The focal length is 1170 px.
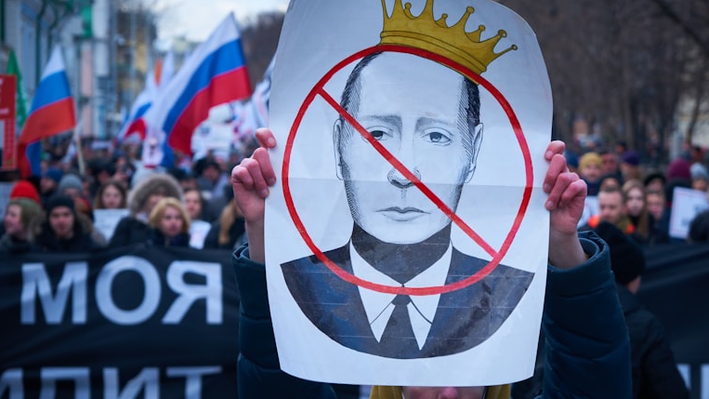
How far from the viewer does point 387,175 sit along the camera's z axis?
225 centimetres

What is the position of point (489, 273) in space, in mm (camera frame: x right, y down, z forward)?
(257, 142, 2231)

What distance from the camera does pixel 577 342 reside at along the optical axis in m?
2.43

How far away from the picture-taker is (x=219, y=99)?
43.8 feet

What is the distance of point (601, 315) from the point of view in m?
2.40

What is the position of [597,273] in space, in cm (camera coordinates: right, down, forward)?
(49, 15, 236)

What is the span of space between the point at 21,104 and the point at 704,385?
11.6m

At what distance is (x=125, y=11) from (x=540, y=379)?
228 ft

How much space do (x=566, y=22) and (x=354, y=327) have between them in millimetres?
41565

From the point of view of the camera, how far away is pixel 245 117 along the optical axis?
29512 mm

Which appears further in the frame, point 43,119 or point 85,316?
point 43,119

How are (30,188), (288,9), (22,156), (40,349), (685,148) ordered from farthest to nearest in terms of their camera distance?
(685,148), (22,156), (30,188), (40,349), (288,9)

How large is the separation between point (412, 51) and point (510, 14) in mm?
196

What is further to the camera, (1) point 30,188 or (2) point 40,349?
(1) point 30,188

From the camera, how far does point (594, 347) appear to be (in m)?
2.43

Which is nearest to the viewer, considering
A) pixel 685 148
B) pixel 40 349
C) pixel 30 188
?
pixel 40 349

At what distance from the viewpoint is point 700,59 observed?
35.4m

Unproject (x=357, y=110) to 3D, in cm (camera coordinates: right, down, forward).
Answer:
(1, -17, 225)

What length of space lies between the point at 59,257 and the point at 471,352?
5.74m

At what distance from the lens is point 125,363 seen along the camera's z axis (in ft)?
24.5

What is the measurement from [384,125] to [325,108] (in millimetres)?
116

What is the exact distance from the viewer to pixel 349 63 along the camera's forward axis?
2234mm

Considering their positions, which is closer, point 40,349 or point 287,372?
point 287,372
